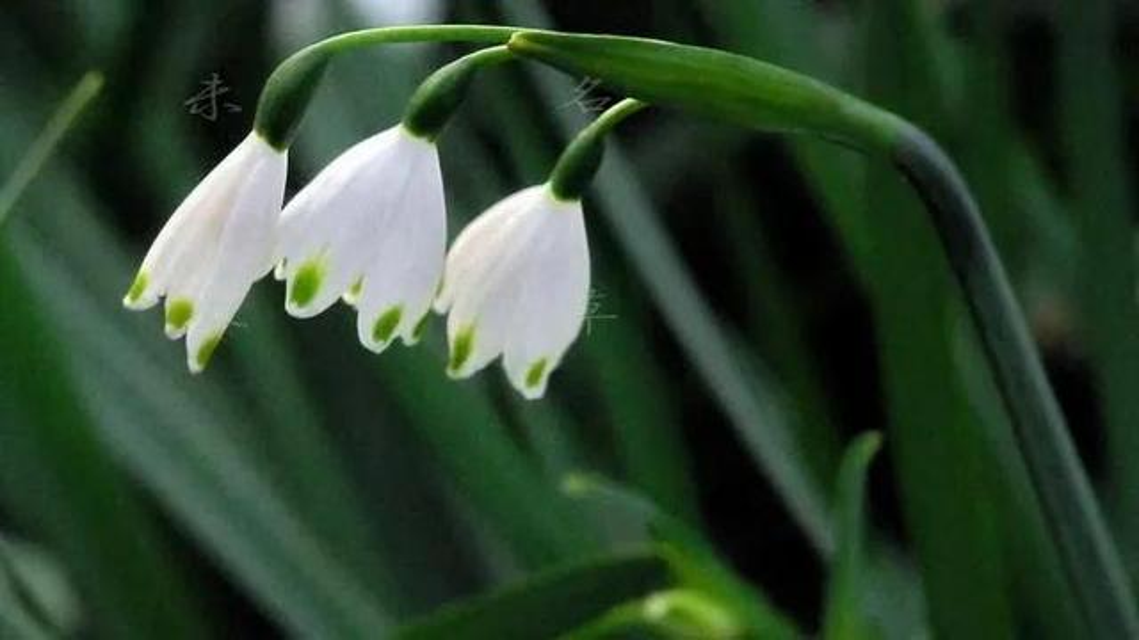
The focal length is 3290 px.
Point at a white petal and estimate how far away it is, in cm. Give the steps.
Position in the image: (239, 251)
Edge pixels: (194, 372), (276, 152)
Apparent size = √((276 - 194)² + (372 - 152)²) = 235 px
True size ≈ 1.7 cm
Distance = focal length × true size / apparent size = 3290 × 1.7 / 235 = 23.8 cm
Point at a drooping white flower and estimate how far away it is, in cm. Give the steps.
Position in the image: (214, 248)
Edge pixels: (169, 336), (267, 143)
Apparent size = √((267 - 169)² + (336 - 143)²) = 216 px
True size ≈ 1.6 cm
Distance = focal length × true size / apparent size = 3290 × 1.6 / 216 = 24.4 cm
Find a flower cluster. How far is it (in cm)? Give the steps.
Position in the image: (372, 256)
Edge pixels: (159, 235), (586, 281)
Apparent size = √((586 - 159)² + (281 - 235)²) = 429 px
True size ≈ 3.1 cm
Distance = focal length × true size / apparent size = 3290 × 3.1 / 429 = 23.8 cm
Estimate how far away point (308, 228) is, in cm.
23.8
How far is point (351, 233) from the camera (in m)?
0.239
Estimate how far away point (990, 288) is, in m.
0.234
